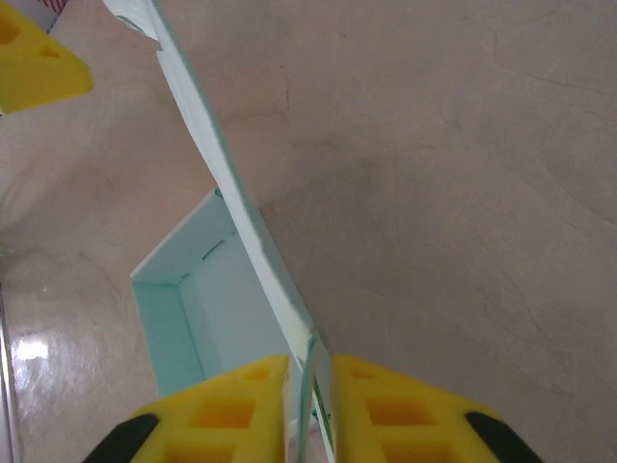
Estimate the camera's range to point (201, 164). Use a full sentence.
By my estimate, point (201, 164) is 327 millimeters from the camera.
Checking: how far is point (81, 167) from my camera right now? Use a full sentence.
Looking through the camera, point (81, 167) is about 449 millimeters away.
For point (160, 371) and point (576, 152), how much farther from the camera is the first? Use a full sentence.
Measured from the camera, point (160, 371) sits behind point (576, 152) by 84 millimeters.
